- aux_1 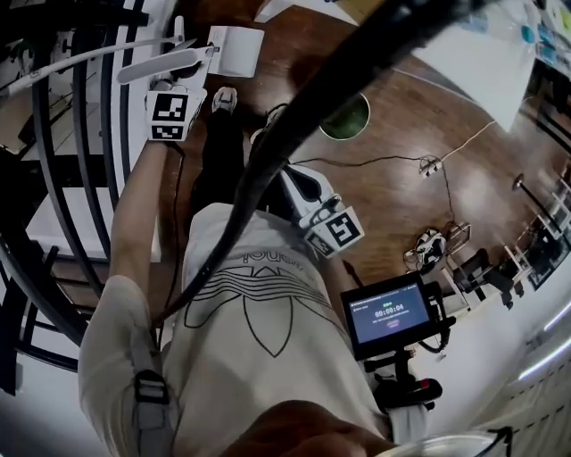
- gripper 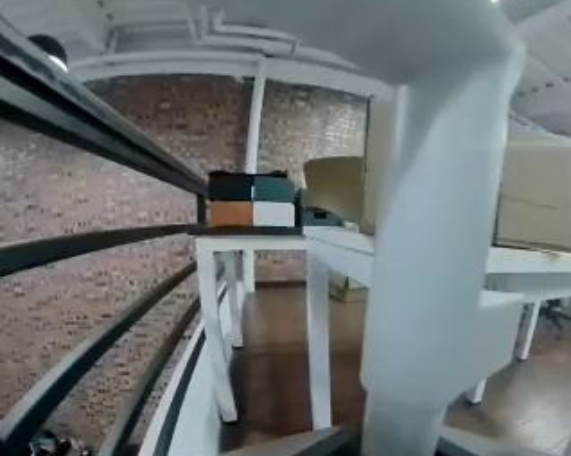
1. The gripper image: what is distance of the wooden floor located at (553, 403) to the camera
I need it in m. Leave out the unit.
0.664
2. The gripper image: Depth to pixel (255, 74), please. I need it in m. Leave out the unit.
2.856
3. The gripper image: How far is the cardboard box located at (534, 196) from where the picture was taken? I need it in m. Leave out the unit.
0.198
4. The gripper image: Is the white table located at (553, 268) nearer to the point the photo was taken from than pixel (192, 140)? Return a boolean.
true
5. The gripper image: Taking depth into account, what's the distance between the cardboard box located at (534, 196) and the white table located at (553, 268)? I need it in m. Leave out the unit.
0.084
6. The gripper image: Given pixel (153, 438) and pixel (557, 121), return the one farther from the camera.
pixel (557, 121)
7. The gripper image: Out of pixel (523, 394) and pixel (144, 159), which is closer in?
pixel (144, 159)
